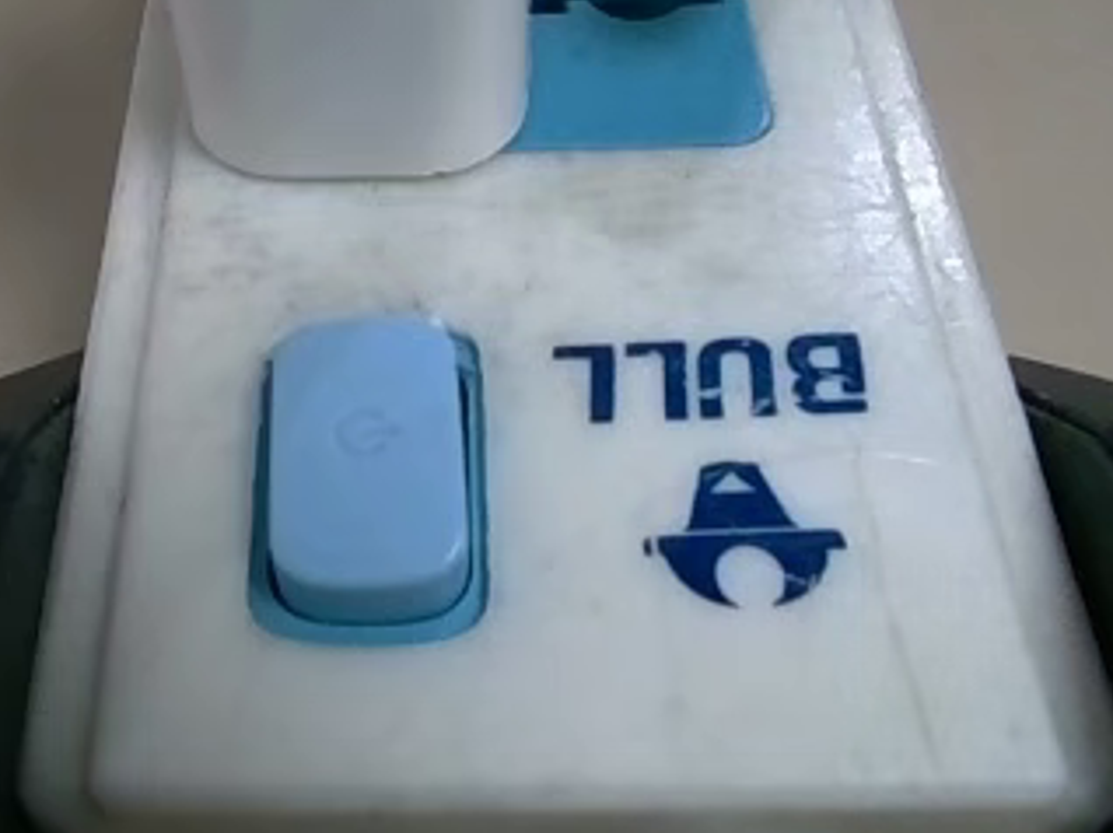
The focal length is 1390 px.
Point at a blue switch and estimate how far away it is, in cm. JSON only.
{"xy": [365, 481], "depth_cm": 7.4}
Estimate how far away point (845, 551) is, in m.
0.074
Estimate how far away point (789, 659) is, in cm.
7.1
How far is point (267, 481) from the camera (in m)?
0.077
